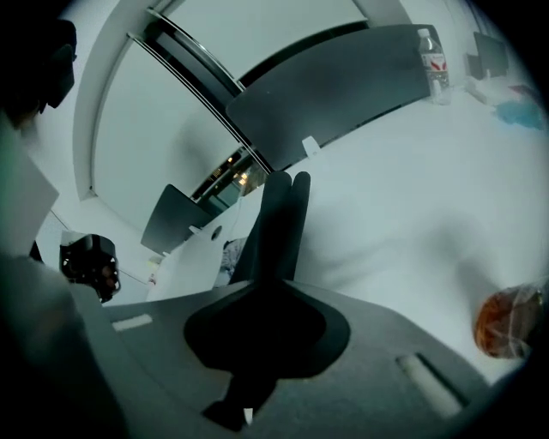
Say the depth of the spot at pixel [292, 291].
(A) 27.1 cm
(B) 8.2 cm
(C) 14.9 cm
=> (B) 8.2 cm
